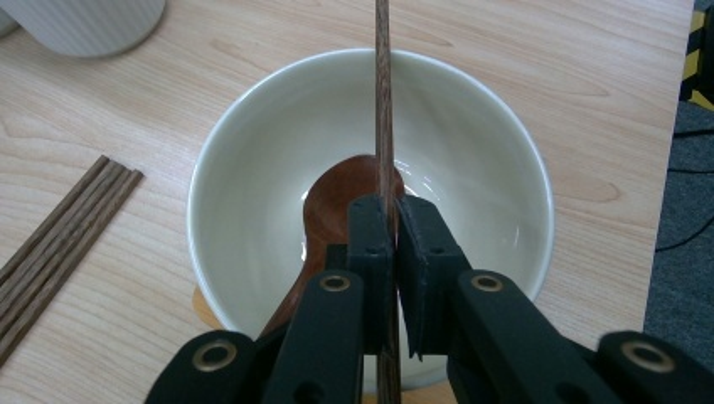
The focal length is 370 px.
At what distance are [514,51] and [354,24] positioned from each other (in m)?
0.103

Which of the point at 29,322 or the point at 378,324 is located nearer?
the point at 378,324

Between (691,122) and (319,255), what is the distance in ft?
3.839

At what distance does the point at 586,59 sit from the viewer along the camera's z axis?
22.5 cm

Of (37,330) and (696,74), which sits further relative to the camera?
(696,74)

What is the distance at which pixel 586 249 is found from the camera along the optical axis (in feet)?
0.599

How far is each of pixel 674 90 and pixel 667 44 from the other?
0.035 m

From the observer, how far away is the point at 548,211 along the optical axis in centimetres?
11.7

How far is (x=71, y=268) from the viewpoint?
0.180m

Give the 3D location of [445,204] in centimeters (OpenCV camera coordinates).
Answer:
(4.2, 0.1, 17.0)

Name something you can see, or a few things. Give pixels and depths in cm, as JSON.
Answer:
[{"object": "white bowl", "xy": [253, 152], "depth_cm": 14.5}]

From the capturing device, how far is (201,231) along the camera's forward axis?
0.389ft

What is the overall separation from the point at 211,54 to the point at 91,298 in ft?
0.508

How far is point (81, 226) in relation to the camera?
18.6 centimetres

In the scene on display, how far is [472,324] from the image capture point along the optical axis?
65 millimetres

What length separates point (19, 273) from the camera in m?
0.177

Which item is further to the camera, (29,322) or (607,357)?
(29,322)

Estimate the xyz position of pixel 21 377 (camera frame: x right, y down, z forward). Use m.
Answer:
(-0.151, 0.079, 0.164)
